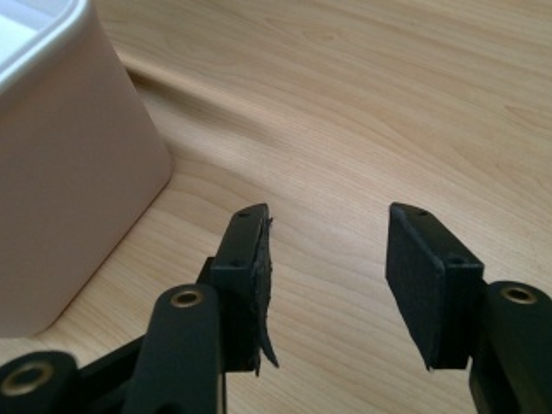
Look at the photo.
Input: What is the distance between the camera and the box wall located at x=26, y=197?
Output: Looks like 174 mm.
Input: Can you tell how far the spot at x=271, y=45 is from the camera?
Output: The camera is 325 mm from the spot at x=271, y=45.
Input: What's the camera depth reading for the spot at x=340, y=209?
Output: Roughly 252 mm from the viewpoint.
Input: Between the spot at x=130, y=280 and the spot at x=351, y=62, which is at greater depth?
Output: The spot at x=351, y=62.
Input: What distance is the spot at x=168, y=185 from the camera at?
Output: That's 271 mm.
